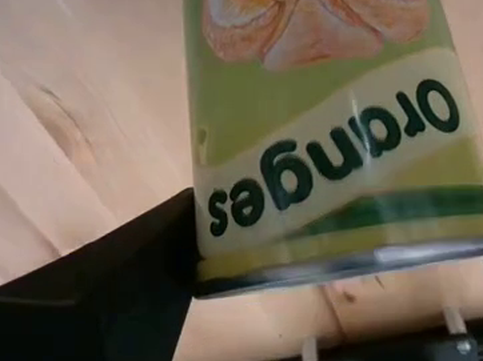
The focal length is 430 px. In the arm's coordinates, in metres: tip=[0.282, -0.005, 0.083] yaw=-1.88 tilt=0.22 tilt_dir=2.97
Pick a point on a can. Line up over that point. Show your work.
Can: pixel (343, 184)
Going straight down, the gripper lands at: (325, 53)
Gap right in the image: about -0.005 m (measured in the arm's xy plane; from this camera angle, the point appears right of the landing spot)
Gap up in the image: about 0.027 m (measured in the arm's xy plane; from this camera angle, the point appears below the landing spot)
Image right, in the arm's axes = (cos(yaw), sin(yaw)) = (cos(-1.88), sin(-1.88)) = (-0.304, -0.953)
Image up, in the arm's axes = (-sin(yaw), cos(yaw)) = (0.953, -0.304)
Move = gap right * image right + gap up * image up = -0.005 * (-0.304, -0.953) + 0.027 * (0.953, -0.304) = (0.027, -0.003) m
Goal = tip + move = (0.282, -0.005) + (0.027, -0.003) = (0.309, -0.008) m
Length of the move = sqrt(0.027^2 + (-0.003)^2) = 0.027 m
Lined up to begin with (within 0.02 m)? 0.027 >= 0.02, so no
